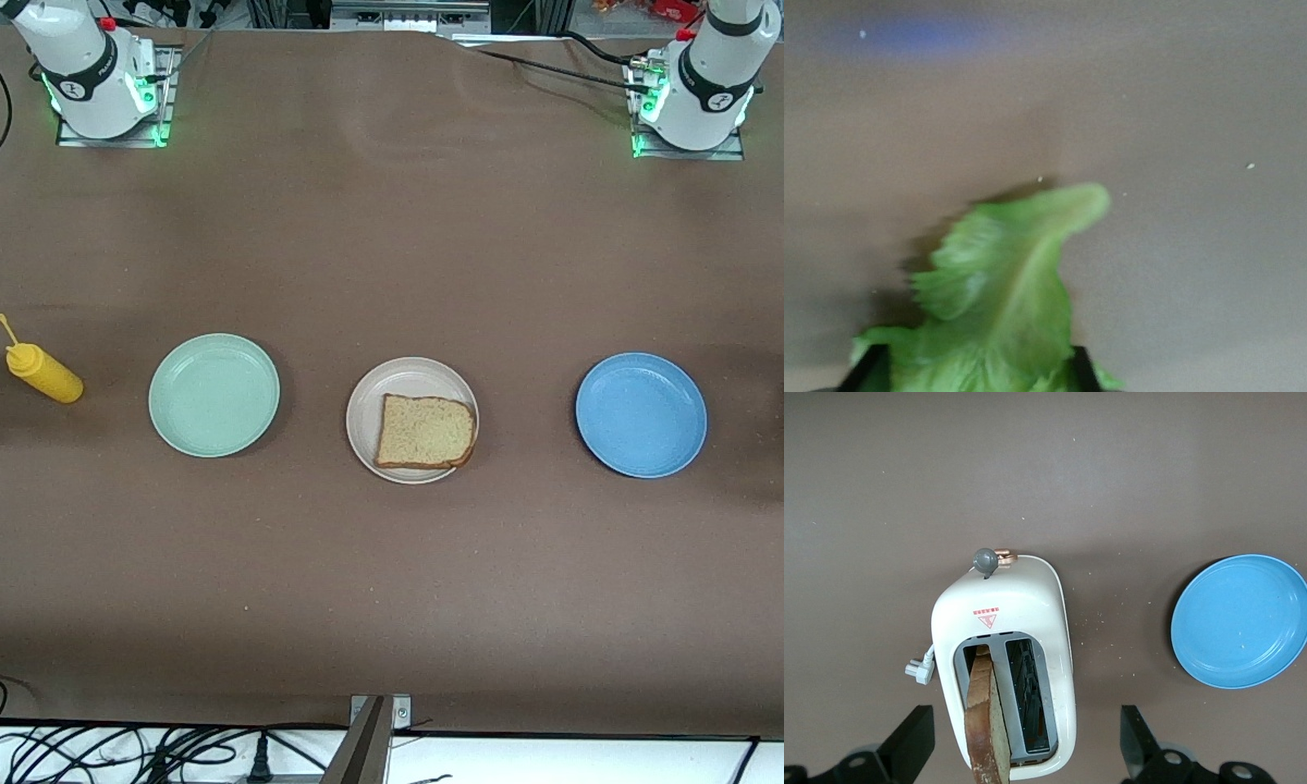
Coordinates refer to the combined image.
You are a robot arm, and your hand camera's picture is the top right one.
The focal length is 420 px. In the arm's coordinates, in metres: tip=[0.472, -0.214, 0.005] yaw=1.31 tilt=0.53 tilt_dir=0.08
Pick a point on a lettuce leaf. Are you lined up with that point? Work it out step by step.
Lettuce leaf: pixel (996, 319)
Going straight down, the gripper lands at: (981, 363)
Gap right in the picture ≈ 0.005 m
Gap up in the picture ≈ 0.035 m
Picture right, in the arm's axes = (cos(yaw), sin(yaw)) = (cos(1.31), sin(1.31)) = (0.258, 0.966)
Picture up, in the arm's axes = (-sin(yaw), cos(yaw)) = (-0.966, 0.258)
Move = gap right × picture right + gap up × picture up = 0.005 × (0.258, 0.966) + 0.035 × (-0.966, 0.258) = (-0.033, 0.014) m
New position = tip + move = (0.472, -0.214) + (-0.033, 0.014) = (0.439, -0.200) m
Distance to move = √((-0.033)² + 0.014²) = 0.036 m
Lined up (within 0.02 m)? 0.036 ≥ 0.02, so no
